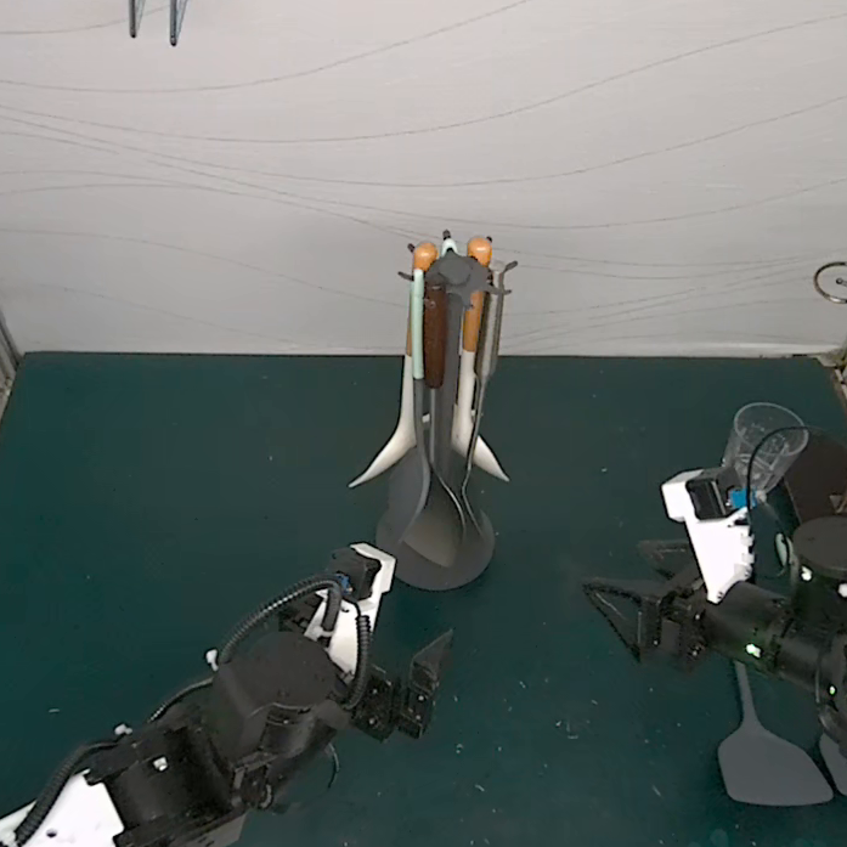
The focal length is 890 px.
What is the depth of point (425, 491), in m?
0.892
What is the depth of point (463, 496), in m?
0.966
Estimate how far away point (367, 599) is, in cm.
63.6
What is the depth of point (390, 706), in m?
0.647
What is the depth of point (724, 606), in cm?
64.3
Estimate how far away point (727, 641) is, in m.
0.641
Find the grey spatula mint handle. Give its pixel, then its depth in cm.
(760, 768), 85.2 cm
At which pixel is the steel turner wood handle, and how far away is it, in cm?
(445, 277), 73.7 cm
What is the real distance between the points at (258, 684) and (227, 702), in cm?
2.1
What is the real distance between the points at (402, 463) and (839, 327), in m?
0.702
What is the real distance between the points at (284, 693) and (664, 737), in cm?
51.1
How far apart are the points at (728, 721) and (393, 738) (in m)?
0.421
